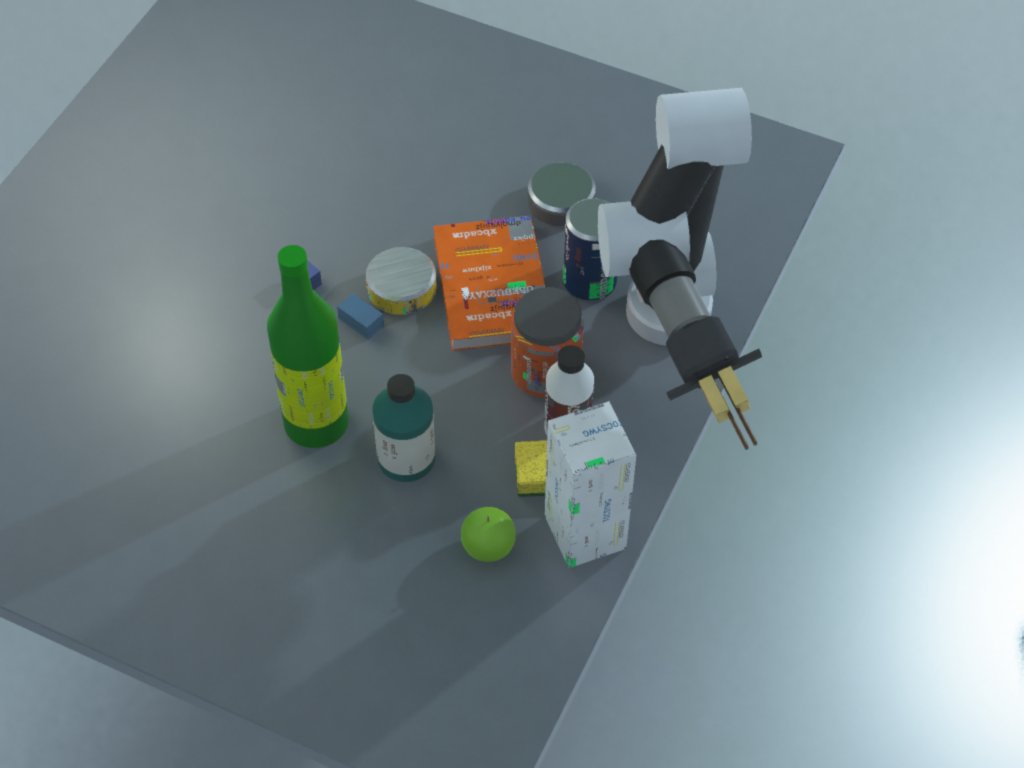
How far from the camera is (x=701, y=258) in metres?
2.102

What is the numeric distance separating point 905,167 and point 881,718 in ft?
3.466

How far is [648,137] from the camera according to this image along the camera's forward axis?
7.844 ft

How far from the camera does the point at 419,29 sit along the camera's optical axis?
98.70 inches

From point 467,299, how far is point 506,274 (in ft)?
0.201

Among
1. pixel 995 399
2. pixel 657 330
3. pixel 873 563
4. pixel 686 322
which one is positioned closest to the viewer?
pixel 686 322

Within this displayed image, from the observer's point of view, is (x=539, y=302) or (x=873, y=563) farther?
(x=873, y=563)

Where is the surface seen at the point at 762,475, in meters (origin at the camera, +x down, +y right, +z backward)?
(0.141, 0.385, -2.802)

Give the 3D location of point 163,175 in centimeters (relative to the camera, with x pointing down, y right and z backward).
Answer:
(-26.9, -44.9, -234.8)

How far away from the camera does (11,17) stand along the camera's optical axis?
3383mm

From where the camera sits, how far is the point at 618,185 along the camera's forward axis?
234.2 cm

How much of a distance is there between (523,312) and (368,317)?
0.215 metres

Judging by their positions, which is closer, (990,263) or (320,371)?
(320,371)

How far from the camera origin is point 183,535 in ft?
6.677

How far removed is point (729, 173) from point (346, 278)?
1.693 feet

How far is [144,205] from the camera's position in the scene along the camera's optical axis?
231.8 cm

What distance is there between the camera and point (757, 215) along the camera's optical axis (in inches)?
91.07
